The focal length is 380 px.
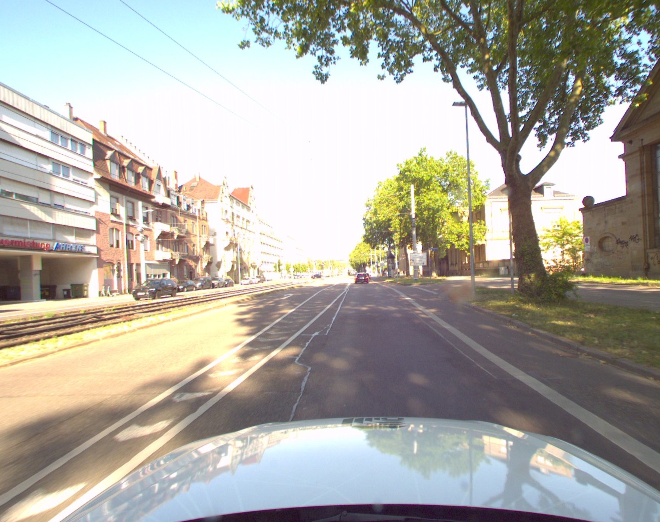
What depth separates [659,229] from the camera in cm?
1795

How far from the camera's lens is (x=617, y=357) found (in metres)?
5.89

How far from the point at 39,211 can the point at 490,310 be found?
118 feet

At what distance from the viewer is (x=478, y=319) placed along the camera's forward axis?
37.5ft

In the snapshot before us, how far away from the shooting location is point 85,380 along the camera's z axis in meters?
5.89

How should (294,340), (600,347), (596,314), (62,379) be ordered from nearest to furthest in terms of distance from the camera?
(62,379), (600,347), (294,340), (596,314)

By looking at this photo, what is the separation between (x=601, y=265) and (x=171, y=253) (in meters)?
50.7

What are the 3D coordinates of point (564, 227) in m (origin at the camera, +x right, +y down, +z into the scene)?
(25.12, -3.55, 38.23)

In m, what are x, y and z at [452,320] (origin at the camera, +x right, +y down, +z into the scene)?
(3.83, 1.81, 11.40)

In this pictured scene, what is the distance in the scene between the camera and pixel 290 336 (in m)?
9.29

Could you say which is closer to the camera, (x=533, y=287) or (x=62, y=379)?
(x=62, y=379)

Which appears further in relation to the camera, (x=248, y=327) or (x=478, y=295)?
(x=478, y=295)

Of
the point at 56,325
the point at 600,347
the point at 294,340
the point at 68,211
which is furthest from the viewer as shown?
the point at 68,211

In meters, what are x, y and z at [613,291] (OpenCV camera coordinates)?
(11.02, 1.16, 13.66)

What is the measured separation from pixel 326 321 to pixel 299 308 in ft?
13.7

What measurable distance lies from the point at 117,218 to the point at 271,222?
55.2 feet

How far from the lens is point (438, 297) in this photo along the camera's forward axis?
61.7 feet

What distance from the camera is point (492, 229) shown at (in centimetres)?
4653

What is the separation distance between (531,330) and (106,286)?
4064cm

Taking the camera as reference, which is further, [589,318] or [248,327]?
[248,327]

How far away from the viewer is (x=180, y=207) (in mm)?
59380

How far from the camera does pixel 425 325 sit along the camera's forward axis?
10336mm

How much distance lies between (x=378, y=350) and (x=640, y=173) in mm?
19858
